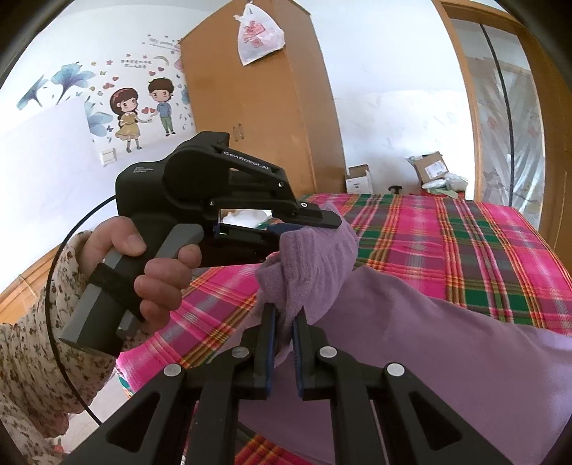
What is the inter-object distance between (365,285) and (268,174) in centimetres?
19.0

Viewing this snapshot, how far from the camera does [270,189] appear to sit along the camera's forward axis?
16.6 centimetres

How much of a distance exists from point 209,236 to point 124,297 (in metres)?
0.09

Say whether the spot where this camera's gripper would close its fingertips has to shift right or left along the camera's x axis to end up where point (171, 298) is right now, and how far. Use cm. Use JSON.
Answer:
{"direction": "left", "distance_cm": 7.1}

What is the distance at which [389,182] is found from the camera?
1.37m

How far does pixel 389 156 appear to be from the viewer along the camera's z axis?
1.27 metres

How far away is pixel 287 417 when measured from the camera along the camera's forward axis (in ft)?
0.49

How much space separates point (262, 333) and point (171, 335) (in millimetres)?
255

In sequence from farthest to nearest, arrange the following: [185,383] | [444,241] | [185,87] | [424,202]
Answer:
[185,87]
[424,202]
[444,241]
[185,383]

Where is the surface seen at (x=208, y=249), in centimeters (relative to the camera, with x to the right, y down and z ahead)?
(-6.9, -0.2, 19.4)

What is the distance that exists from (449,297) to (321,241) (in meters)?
0.20

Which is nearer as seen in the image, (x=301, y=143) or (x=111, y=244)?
(x=111, y=244)

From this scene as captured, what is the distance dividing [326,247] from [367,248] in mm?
240

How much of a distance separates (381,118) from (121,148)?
1647 millimetres

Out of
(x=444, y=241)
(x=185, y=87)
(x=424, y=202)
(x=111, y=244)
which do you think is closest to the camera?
(x=111, y=244)

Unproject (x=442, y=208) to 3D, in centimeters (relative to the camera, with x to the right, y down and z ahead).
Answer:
(42.7, -11.4, 46.9)

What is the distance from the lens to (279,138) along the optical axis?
3.409ft

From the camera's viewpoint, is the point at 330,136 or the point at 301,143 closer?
the point at 301,143

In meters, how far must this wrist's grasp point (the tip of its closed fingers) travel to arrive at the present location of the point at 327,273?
0.04

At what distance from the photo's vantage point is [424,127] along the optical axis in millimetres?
1027

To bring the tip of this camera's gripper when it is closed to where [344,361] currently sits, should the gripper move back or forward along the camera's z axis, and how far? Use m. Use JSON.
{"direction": "back", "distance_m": 0.057}

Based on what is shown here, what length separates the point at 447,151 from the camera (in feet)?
3.33

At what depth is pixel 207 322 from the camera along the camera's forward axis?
29.3 centimetres

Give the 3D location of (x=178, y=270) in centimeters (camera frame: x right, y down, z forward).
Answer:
(-6.5, 1.3, 12.6)

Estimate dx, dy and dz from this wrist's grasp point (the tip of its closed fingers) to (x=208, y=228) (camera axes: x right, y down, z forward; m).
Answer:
(-0.062, -0.054, 0.042)

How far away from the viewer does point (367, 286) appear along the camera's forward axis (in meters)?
0.26

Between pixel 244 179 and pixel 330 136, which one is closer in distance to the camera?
pixel 244 179
